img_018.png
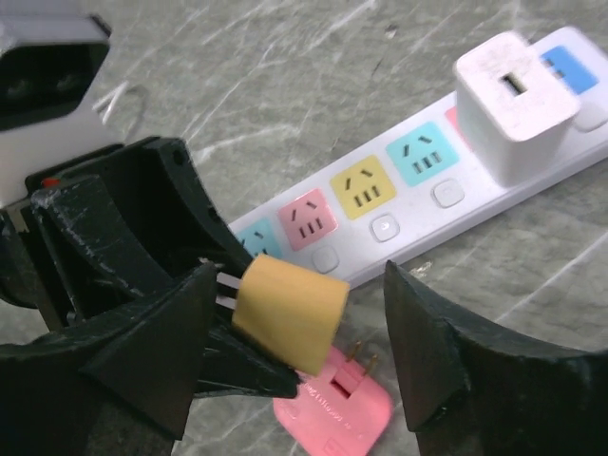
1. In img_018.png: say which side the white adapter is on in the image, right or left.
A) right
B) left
A
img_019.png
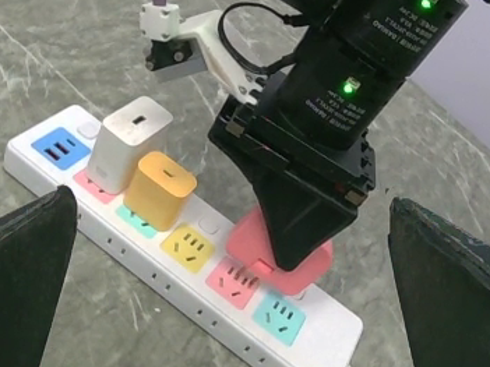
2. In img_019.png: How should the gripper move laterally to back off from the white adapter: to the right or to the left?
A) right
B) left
A
